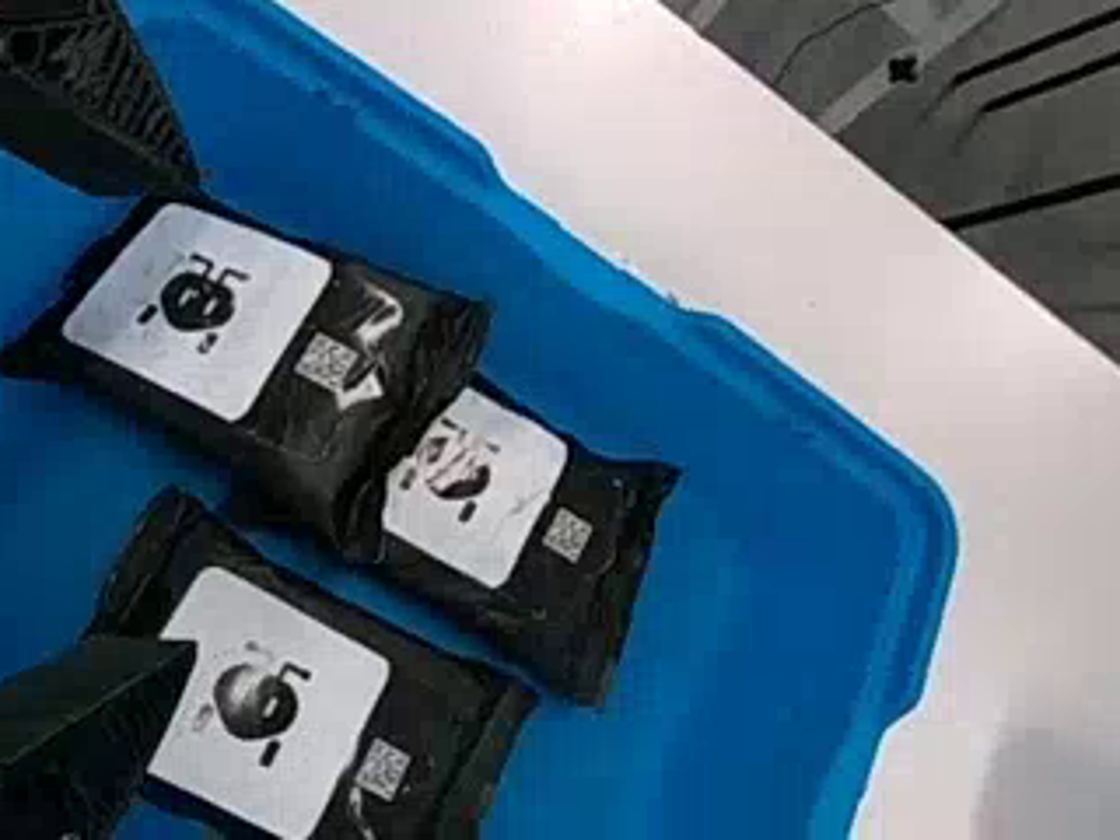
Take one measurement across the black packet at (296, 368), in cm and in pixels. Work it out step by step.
Physical span ~ 12.1 cm
Opposite edges: (82, 256), (420, 433)
Apparent span = sqrt((420 - 82)**2 + (433 - 256)**2) = 382 px
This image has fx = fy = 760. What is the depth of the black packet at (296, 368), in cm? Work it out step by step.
Distance = focal length * physical span / apparent span = 760 * 12.1 / 382 = 24.1 cm
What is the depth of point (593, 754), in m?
0.275
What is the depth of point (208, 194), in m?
0.274
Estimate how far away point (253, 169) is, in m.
0.260
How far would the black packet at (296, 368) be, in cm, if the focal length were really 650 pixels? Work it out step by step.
Distance = focal length * physical span / apparent span = 650 * 12.1 / 382 = 20.6 cm
